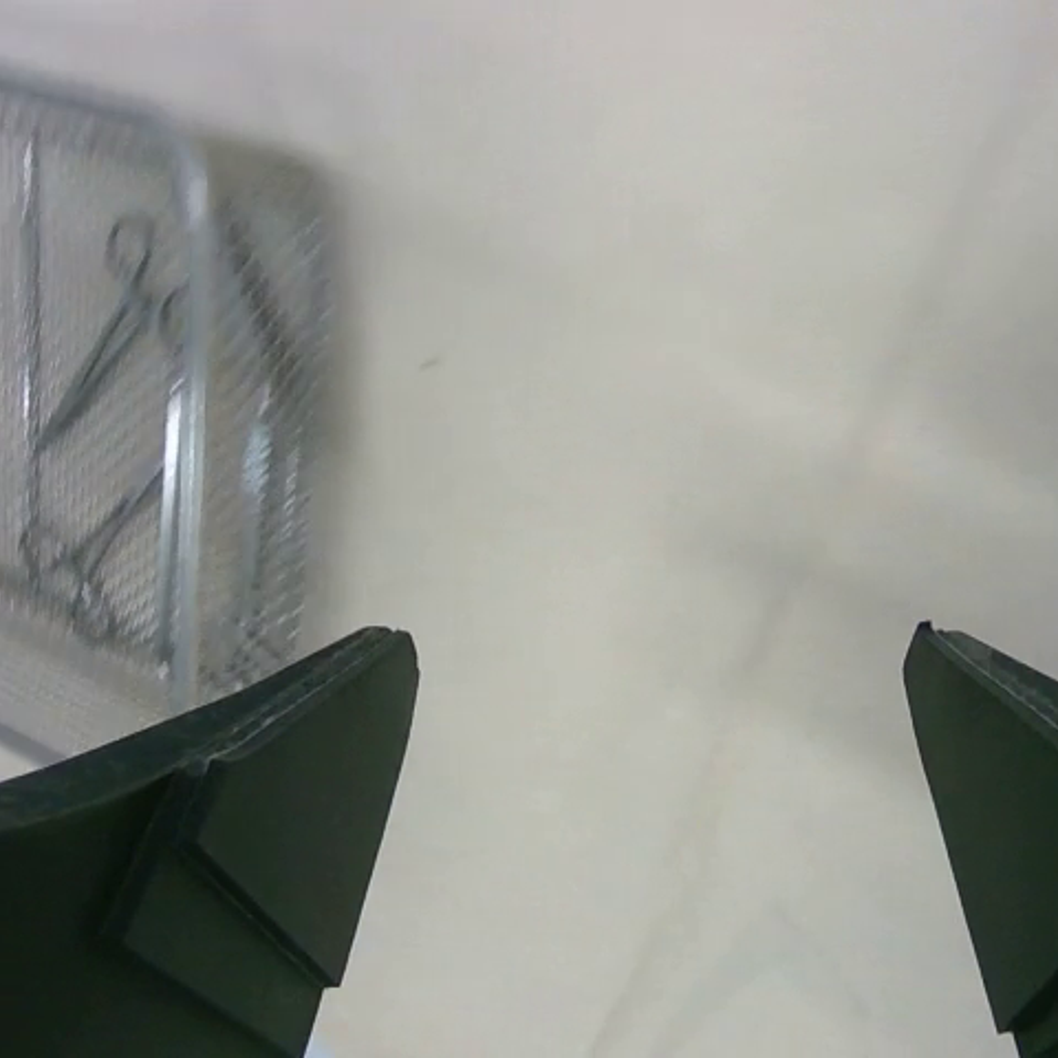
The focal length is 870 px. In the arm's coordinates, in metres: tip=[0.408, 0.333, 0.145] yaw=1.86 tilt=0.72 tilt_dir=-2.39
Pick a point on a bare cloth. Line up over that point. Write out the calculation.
Bare cloth: at (688, 441)
Spot straight below the gripper: (806, 491)
Gap right in the picture ≈ -0.040 m
Gap up in the picture ≈ 0.014 m
Picture right, in the arm's axes = (cos(yaw), sin(yaw)) = (cos(1.86), sin(1.86)) = (-0.285, 0.958)
Picture up, in the arm's axes = (-sin(yaw), cos(yaw)) = (-0.958, -0.285)
Move = gap right × picture right + gap up × picture up = -0.040 × (-0.285, 0.958) + 0.014 × (-0.958, -0.285) = (-0.002, -0.042) m
Target = tip + move = (0.408, 0.333) + (-0.002, -0.042) = (0.406, 0.291) m
Length of the move = √((-0.002)² + (-0.042)²) = 0.042 m
Lined up before the move (within 0.02 m)? 0.042 ≥ 0.02, so no
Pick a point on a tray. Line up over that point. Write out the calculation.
Tray: at (184, 441)
Spot straight below the gripper: (806, 491)
Gap right in the picture ≈ -0.187 m
Gap up in the picture ≈ 0.013 m
Picture right, in the arm's axes = (cos(yaw), sin(yaw)) = (cos(1.86), sin(1.86)) = (-0.285, 0.958)
Picture up, in the arm's axes = (-sin(yaw), cos(yaw)) = (-0.958, -0.285)
Move = gap right × picture right + gap up × picture up = -0.187 × (-0.285, 0.958) + 0.013 × (-0.958, -0.285) = (0.041, -0.183) m
Target = tip + move = (0.408, 0.333) + (0.041, -0.183) = (0.449, 0.150) m
Length of the move = √(0.041² + (-0.183)²) = 0.188 m
Lined up before the move (within 0.02 m)? 0.188 ≥ 0.02, so no
